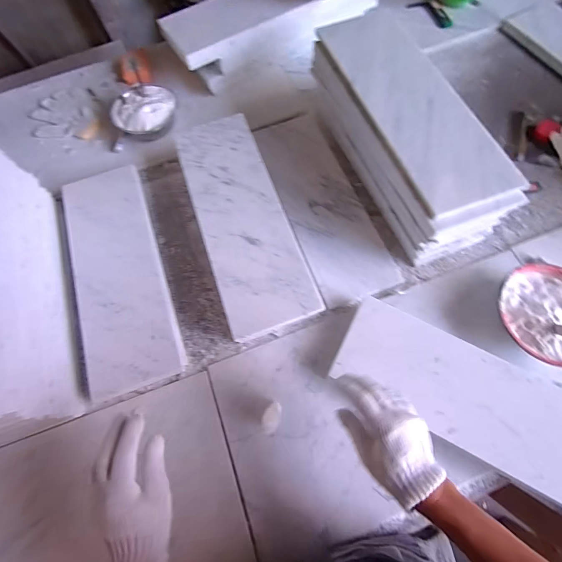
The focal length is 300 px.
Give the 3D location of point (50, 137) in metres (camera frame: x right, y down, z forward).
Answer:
(-0.565, -0.351, 0.730)

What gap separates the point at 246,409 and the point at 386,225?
44.7 centimetres

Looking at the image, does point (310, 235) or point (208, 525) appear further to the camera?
point (310, 235)

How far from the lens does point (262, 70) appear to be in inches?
30.15

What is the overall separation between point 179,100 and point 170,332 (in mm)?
548

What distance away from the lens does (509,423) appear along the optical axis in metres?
0.443

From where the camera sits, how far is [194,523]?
17.47 inches

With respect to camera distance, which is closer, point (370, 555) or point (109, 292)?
point (370, 555)

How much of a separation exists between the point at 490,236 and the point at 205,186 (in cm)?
57.0

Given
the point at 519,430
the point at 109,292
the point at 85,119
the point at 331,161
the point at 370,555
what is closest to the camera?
the point at 370,555

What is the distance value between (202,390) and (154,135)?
0.580m

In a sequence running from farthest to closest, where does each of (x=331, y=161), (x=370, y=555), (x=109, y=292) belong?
1. (x=331, y=161)
2. (x=109, y=292)
3. (x=370, y=555)

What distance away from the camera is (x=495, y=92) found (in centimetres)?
75.7

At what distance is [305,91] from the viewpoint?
74.1 cm

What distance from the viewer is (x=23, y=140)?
0.736 metres

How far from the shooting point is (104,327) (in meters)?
0.516

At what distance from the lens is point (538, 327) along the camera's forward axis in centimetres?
48.0

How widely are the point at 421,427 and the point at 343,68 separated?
0.588 meters

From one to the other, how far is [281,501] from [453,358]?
34.5cm

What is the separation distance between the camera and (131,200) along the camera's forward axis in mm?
605

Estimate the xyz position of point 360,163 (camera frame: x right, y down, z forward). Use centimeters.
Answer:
(16.6, -24.7, 62.5)

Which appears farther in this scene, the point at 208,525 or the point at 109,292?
the point at 109,292

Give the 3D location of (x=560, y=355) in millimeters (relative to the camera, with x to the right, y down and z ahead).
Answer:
(437, 117, 465)
